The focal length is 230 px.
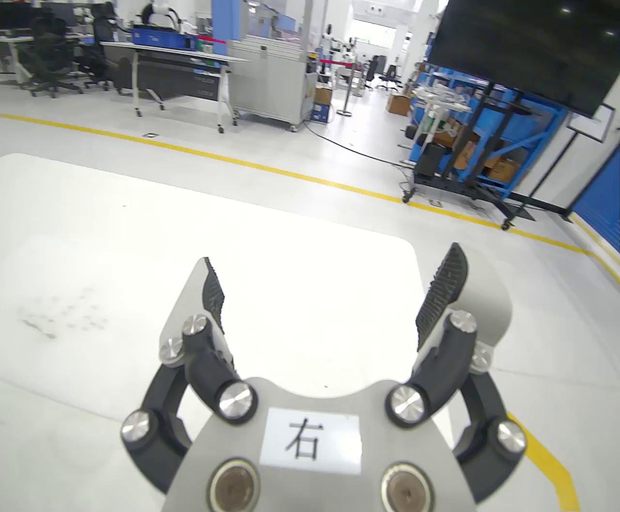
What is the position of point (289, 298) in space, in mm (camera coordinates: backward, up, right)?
(-364, -86, -39)

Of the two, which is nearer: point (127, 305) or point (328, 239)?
point (127, 305)

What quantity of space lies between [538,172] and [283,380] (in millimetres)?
3246

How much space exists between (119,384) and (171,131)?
280.4 cm

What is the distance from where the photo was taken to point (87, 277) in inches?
12.60

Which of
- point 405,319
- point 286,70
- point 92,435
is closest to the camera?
point 92,435

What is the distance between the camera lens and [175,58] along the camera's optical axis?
218.4cm

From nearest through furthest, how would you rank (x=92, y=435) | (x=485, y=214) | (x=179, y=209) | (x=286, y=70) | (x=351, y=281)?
(x=92, y=435), (x=351, y=281), (x=179, y=209), (x=485, y=214), (x=286, y=70)

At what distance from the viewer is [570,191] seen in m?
2.459

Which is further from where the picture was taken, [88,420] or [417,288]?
[417,288]

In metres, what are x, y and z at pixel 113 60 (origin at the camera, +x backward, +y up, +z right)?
(-2.151, 1.872, -2.082)

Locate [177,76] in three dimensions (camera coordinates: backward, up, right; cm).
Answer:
(-223.7, 168.6, -140.1)

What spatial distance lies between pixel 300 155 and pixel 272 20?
5.553 feet

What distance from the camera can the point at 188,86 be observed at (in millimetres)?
2297

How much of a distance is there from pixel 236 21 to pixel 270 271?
11.485 feet

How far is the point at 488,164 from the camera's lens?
2241 millimetres

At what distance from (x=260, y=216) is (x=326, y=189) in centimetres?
160.0

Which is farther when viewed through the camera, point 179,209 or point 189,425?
point 179,209

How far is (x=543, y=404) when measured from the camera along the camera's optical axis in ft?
3.196

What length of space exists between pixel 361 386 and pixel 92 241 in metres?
0.481

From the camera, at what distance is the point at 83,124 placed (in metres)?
2.134

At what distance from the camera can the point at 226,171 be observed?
1.964 metres

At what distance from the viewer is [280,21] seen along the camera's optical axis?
8.419 ft
